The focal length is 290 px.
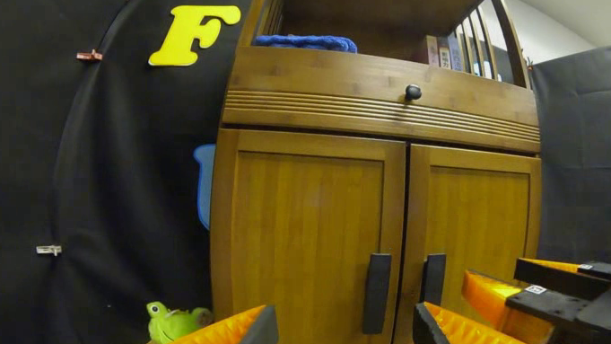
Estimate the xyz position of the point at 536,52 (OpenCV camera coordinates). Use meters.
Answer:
(1.607, -0.998, 1.390)

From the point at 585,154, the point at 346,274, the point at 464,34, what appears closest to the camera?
the point at 346,274

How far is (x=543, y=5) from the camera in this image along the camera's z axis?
1422mm

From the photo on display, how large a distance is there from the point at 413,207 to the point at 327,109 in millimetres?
212

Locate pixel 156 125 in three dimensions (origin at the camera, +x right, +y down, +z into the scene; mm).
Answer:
(-485, -168, 831)

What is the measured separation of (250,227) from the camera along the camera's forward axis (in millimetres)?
399

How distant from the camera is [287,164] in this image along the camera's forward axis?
412 mm

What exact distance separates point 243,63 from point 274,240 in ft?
1.040

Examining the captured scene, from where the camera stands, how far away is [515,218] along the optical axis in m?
0.396

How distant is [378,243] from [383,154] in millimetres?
152

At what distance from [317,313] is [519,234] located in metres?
0.380

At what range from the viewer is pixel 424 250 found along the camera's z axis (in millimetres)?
397

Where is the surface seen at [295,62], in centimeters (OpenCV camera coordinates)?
(-2.0, -20.0, 43.4)

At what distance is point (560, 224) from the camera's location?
877 millimetres

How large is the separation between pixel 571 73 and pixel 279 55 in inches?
56.16

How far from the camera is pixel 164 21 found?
874mm

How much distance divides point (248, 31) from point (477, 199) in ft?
1.717

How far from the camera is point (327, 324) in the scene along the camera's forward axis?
0.390m

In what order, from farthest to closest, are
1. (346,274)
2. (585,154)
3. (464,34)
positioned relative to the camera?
(585,154) → (464,34) → (346,274)

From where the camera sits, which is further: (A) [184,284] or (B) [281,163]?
(A) [184,284]

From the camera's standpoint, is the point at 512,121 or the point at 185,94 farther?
the point at 185,94

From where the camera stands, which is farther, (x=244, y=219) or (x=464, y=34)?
(x=464, y=34)

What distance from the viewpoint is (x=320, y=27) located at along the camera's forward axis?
87.4 cm
